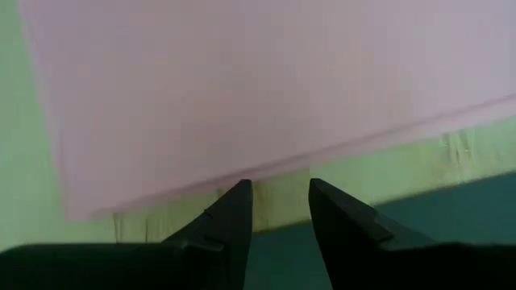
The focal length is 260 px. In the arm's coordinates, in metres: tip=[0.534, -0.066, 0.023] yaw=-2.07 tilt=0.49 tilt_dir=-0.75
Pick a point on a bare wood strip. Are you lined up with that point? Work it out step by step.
Bare wood strip: pixel (281, 193)
Where the gripper would land: (279, 191)
Gap right in the picture ≈ 0.001 m
Gap up in the picture ≈ 0.000 m
Picture right, in the arm's axes = (cos(yaw), sin(yaw)) = (cos(-2.07), sin(-2.07)) = (-0.479, -0.878)
Picture up, in the arm's axes = (-sin(yaw), cos(yaw)) = (0.878, -0.479)
Move = gap right · picture right + gap up · picture up = 0.001 · (-0.479, -0.878) + 0.000 · (0.878, -0.479) = (0.000, -0.001) m
Goal = tip + move = (0.534, -0.066) + (0.000, -0.001) = (0.534, -0.067) m
Distance to move = √(0.000² + (-0.001)²) = 0.001 m
Lined up (within 0.02 m)? 0.001 < 0.02, so yes
